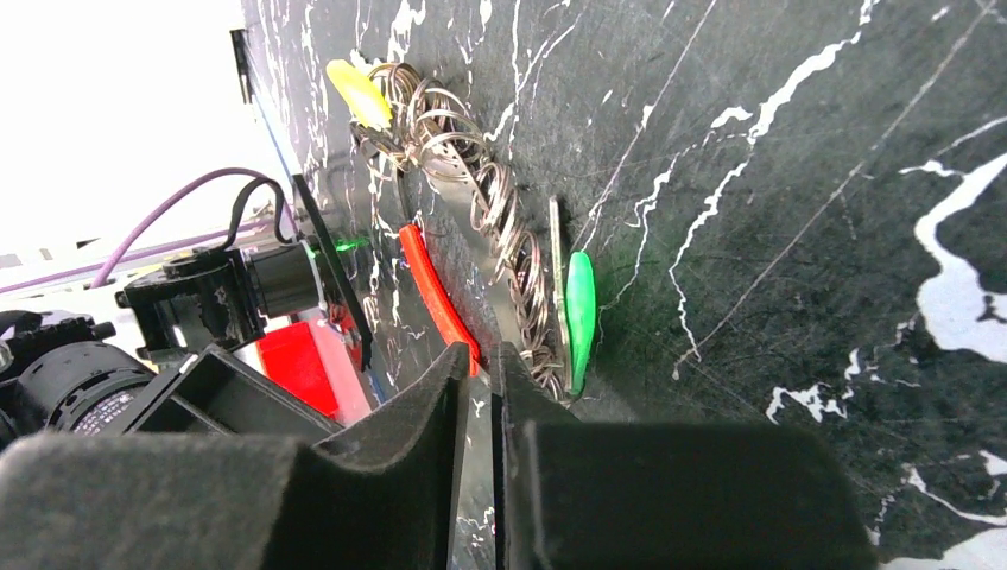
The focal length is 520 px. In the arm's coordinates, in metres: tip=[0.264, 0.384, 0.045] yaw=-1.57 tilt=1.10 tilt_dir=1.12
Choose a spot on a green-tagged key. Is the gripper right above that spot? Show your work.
Green-tagged key: pixel (582, 305)
Spot straight below the gripper: (541, 330)
Offset right in the picture: about 0.018 m
Offset up in the picture: about 0.017 m
Picture right, in the arm's axes = (cos(yaw), sin(yaw)) = (cos(-1.57), sin(-1.57)) = (0.001, -1.000)
Picture up, in the arm's axes = (-sin(yaw), cos(yaw)) = (1.000, 0.001)
Move = offset right * picture right + offset up * picture up = 0.018 * (0.001, -1.000) + 0.017 * (1.000, 0.001) = (0.017, -0.018) m
Goal = tip + move = (0.264, 0.384) + (0.017, -0.018) = (0.281, 0.366) m
Length of the move = sqrt(0.017^2 + (-0.018)^2) = 0.025 m
Lined up (within 0.02 m)? 0.025 >= 0.02, so no
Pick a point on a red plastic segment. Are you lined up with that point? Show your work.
Red plastic segment: pixel (449, 323)
Spot straight below the gripper: (541, 330)
Offset right in the picture: about -0.069 m
Offset up in the picture: about -0.033 m
Picture right, in the arm's axes = (cos(yaw), sin(yaw)) = (cos(-1.57), sin(-1.57)) = (0.001, -1.000)
Picture up, in the arm's axes = (-sin(yaw), cos(yaw)) = (1.000, 0.001)
Move = offset right * picture right + offset up * picture up = -0.069 * (0.001, -1.000) + (-0.033) * (1.000, 0.001) = (-0.033, 0.069) m
Goal = tip + move = (0.264, 0.384) + (-0.033, 0.069) = (0.231, 0.453) m
Length of the move = sqrt((-0.033)^2 + 0.069^2) = 0.076 m
Lined up (within 0.02 m)? 0.076 >= 0.02, so no
